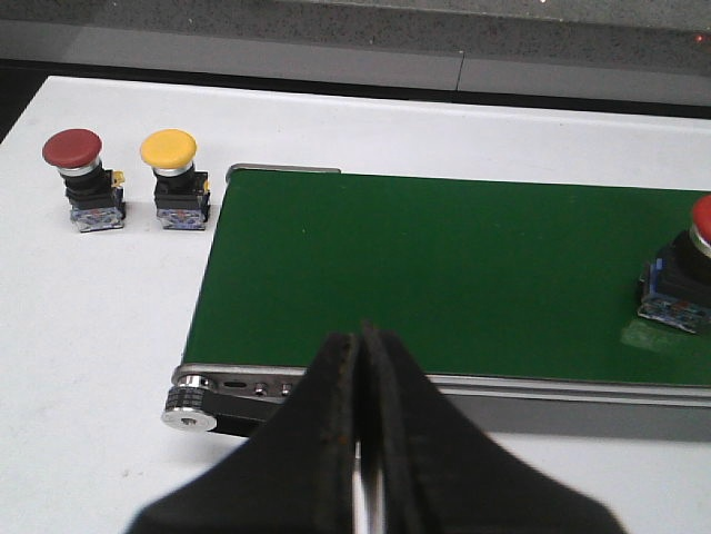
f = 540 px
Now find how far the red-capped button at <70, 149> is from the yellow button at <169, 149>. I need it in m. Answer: 0.065
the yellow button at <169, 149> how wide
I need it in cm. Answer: 3.7
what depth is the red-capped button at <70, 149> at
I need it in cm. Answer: 37.6
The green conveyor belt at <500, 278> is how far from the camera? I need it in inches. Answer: 13.1
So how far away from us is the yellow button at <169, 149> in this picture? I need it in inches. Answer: 15.0
